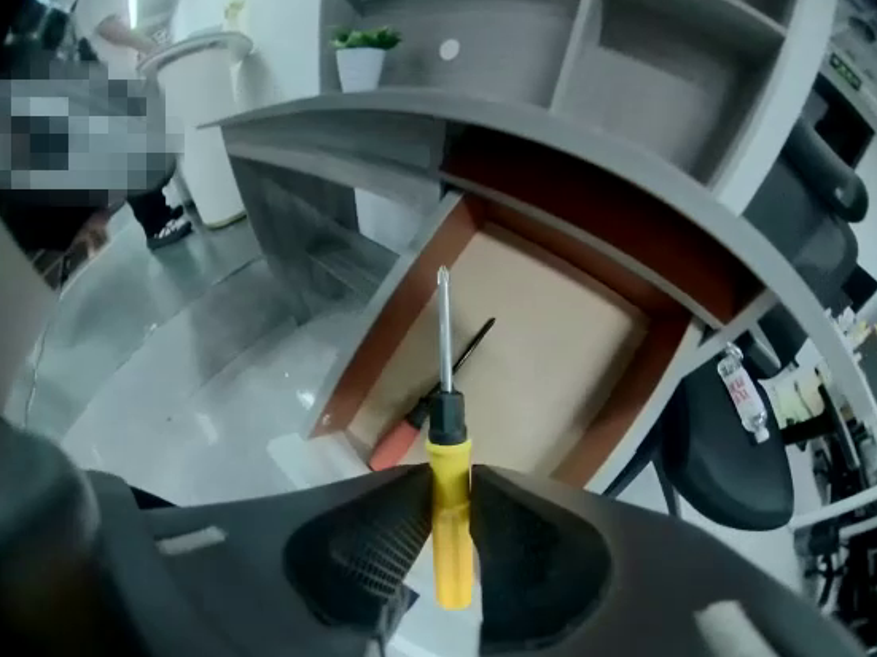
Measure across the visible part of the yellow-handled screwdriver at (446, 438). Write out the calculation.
Real size ≈ 1.9 cm
Opposite edges: (427, 439), (468, 438)
Apparent size = √((468 - 427)² + (439 - 438)²) = 41 px
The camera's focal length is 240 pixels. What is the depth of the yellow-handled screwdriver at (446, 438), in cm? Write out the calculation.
Depth = focal length × real size / apparent size = 240 × 1.9 / 41 = 11.1 cm
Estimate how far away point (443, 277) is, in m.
0.108
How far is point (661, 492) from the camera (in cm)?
64.7
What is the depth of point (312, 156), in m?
0.189
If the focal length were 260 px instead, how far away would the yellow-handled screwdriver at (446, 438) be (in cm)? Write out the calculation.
Depth = focal length × real size / apparent size = 260 × 1.9 / 41 = 12.0 cm
